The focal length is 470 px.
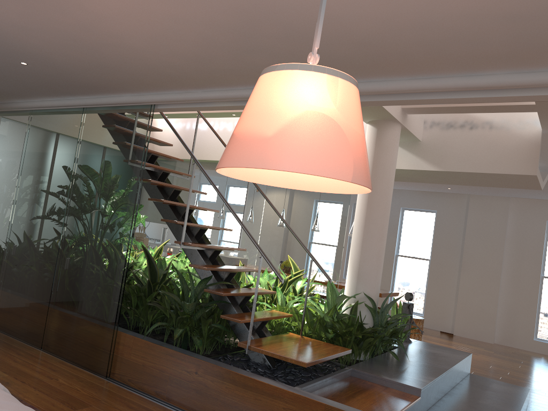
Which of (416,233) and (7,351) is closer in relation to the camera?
(7,351)

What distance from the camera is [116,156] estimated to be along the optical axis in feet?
13.6

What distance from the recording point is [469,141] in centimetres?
482

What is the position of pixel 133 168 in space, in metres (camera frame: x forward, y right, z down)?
(4.00, -1.18, -0.31)

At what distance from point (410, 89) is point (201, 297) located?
8.56ft

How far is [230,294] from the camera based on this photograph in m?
3.71

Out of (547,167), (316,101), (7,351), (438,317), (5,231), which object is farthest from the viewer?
(438,317)

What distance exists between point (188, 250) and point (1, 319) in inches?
85.2

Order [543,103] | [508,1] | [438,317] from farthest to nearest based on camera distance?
[438,317], [543,103], [508,1]

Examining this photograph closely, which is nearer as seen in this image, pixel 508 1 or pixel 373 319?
pixel 508 1

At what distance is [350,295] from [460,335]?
5.51 meters

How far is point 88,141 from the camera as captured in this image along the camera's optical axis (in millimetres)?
4384

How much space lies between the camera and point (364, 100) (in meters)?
3.01

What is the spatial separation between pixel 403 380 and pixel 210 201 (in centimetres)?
385

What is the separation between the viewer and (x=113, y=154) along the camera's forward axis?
4.17 m

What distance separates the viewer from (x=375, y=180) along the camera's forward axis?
4432 millimetres

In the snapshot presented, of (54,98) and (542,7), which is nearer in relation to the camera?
(542,7)

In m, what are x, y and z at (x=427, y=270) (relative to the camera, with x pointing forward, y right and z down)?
(9.57, 3.10, 1.31)

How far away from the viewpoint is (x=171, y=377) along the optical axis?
356cm

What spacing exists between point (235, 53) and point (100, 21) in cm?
74

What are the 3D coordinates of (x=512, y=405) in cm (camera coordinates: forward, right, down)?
(426, 214, 180)

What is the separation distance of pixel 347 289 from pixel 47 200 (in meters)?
3.00

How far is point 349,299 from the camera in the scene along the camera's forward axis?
174 inches
